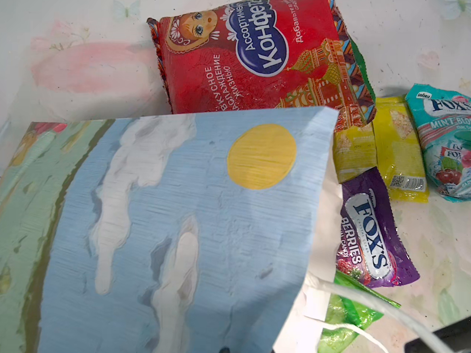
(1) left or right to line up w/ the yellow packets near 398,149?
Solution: right
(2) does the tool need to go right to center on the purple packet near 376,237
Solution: yes
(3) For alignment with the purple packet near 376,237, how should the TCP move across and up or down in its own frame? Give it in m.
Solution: right 0.142; down 0.059
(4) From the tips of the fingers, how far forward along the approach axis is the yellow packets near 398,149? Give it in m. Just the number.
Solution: 0.261
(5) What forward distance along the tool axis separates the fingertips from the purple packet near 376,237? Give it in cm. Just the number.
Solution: 16.5
